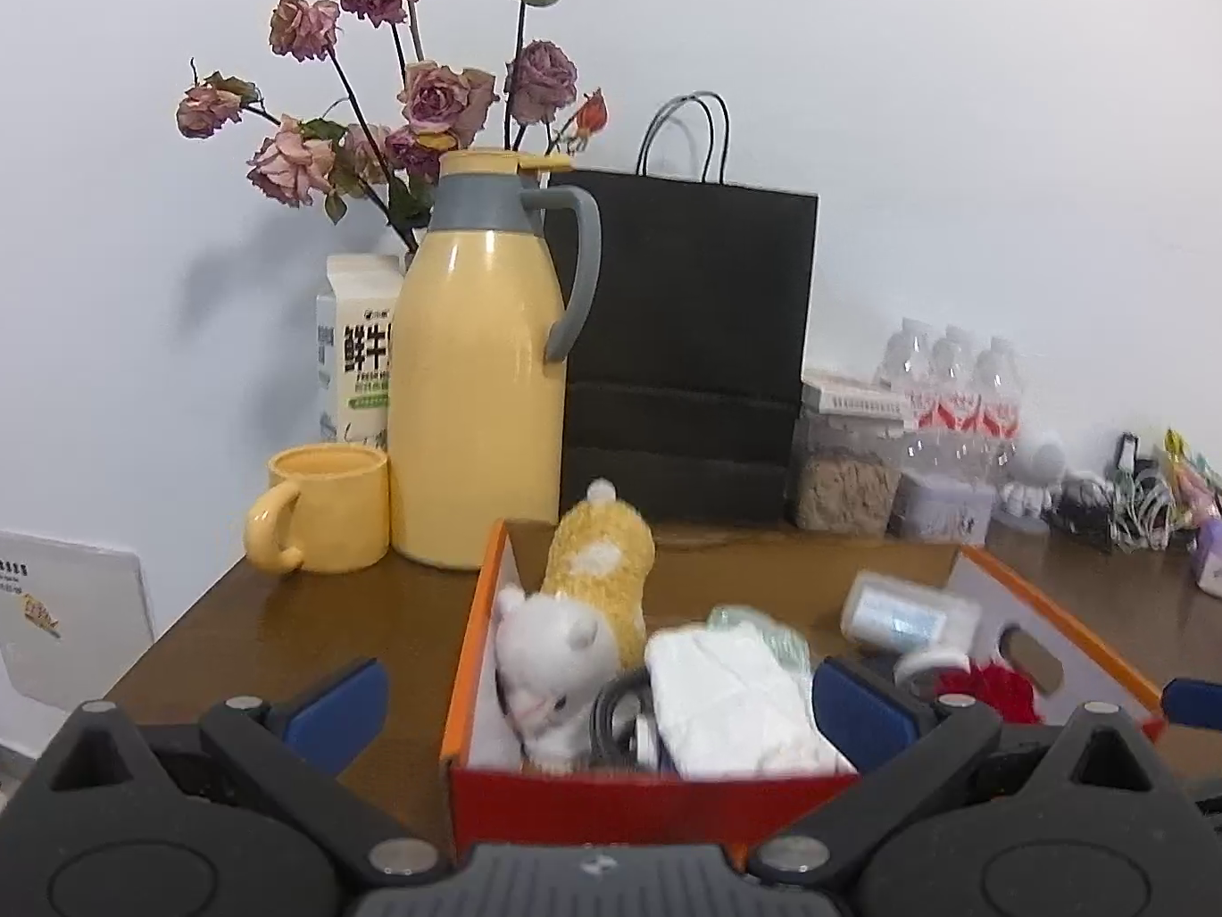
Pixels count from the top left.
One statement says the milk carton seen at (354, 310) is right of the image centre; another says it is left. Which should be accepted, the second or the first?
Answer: the second
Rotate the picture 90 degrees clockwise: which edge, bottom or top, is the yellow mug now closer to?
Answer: top
